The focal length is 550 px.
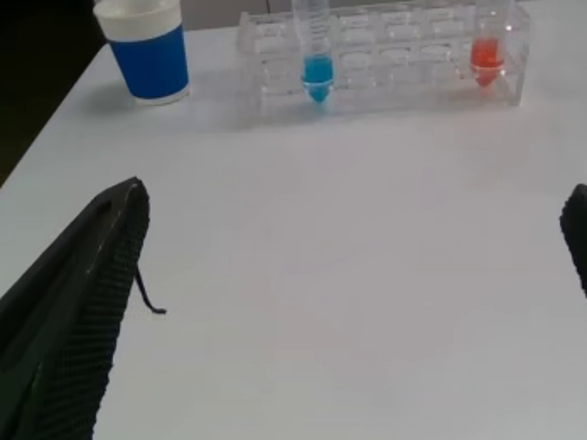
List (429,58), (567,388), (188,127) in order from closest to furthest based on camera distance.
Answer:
1. (567,388)
2. (429,58)
3. (188,127)

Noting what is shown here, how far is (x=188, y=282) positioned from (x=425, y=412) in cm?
16.3

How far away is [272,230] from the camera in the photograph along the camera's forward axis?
0.38 meters

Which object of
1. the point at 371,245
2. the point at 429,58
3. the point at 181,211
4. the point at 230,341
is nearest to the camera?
the point at 230,341

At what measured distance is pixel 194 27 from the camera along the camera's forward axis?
1.34m

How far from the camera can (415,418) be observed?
260 millimetres

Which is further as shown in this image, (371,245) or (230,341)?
(371,245)

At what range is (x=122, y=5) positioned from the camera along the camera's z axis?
1.701 ft

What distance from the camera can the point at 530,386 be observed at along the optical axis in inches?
10.47

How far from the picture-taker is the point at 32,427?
0.228 ft

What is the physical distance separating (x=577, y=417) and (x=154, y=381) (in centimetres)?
21.2

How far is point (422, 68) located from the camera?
458 millimetres

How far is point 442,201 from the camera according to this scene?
1.240ft

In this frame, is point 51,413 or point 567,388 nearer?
point 51,413

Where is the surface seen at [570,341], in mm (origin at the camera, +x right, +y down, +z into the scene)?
(146, 64, 283)

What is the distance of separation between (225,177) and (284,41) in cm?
13.7

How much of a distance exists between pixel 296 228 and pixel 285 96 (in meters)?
0.16

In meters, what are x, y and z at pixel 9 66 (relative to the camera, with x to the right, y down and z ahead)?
(-1.330, -0.719, 2.564)

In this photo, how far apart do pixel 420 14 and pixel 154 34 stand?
0.23 m

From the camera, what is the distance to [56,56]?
2597 millimetres

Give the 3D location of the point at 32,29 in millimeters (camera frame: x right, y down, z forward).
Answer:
(-1377, -1008, 2892)

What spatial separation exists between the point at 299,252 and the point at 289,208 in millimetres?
46

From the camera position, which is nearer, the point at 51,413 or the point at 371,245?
the point at 51,413
